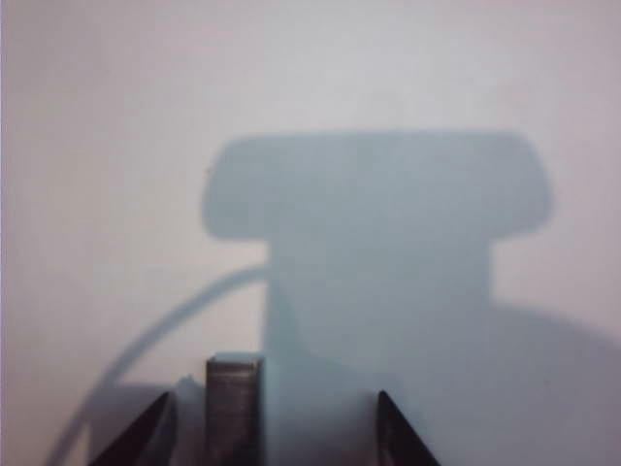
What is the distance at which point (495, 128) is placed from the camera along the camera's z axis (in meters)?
0.100

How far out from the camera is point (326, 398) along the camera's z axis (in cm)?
10.1

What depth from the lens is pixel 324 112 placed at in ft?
0.341

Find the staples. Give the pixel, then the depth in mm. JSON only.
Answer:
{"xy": [233, 414], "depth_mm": 96}

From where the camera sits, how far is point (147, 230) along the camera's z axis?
106mm

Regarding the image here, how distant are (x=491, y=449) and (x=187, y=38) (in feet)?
0.387

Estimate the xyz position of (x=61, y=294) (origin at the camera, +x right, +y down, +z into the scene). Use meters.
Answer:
(-0.062, 0.015, 0.107)

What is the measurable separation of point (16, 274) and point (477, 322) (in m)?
0.110

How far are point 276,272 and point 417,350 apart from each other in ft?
0.121

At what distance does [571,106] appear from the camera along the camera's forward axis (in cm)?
9.9

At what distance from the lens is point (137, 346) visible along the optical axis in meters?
0.105

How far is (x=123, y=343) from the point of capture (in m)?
0.106

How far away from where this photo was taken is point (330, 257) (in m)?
0.102

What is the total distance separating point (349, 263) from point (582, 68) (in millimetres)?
68

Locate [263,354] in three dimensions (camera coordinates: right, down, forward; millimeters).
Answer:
(-12, 29, 103)
